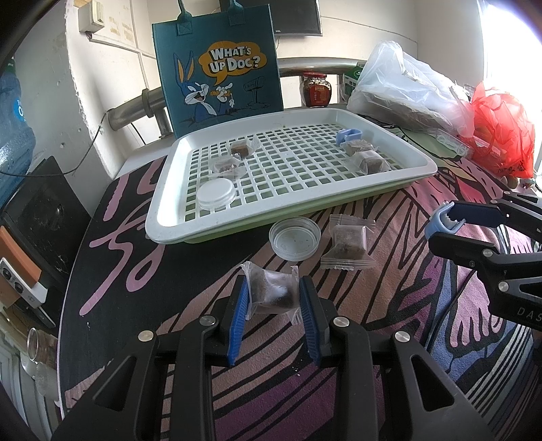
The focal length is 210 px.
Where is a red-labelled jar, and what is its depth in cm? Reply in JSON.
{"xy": [315, 88], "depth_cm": 44.8}
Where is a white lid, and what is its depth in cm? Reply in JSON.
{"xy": [215, 193], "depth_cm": 19.4}
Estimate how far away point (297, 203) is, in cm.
15.2
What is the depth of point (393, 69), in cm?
28.8
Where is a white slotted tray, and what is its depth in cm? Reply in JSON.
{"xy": [298, 173], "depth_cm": 22.4}
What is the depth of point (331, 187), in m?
0.159
